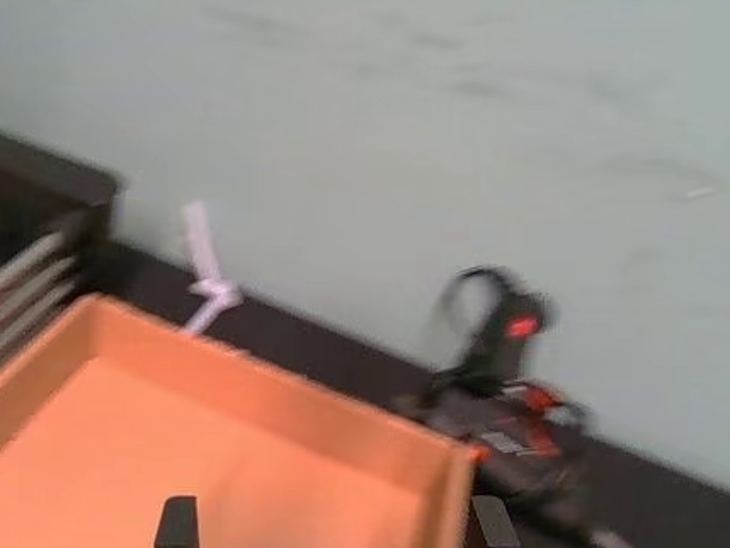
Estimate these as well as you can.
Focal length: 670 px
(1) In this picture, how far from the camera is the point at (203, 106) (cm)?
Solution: That's 38.2 cm.
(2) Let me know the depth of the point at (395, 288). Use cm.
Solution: 40.2 cm from the camera.
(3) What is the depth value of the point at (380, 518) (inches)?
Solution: The camera is 12.3 in from the point at (380, 518).
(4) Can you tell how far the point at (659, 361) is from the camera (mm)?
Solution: Roughly 381 mm from the viewpoint.
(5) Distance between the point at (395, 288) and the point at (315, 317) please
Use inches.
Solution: ~2.3 in
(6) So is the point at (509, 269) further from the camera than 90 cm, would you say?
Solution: no
